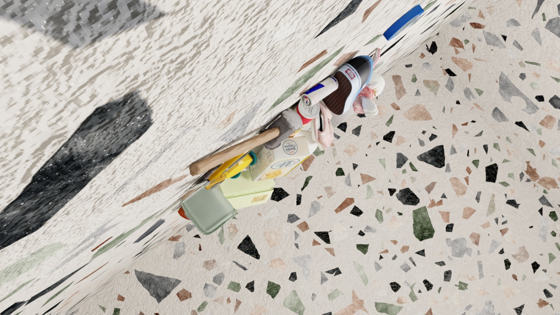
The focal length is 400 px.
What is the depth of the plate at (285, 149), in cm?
122.1
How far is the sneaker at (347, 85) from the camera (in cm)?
96.0
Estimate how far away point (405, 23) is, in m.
0.87
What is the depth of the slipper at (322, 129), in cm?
110.1
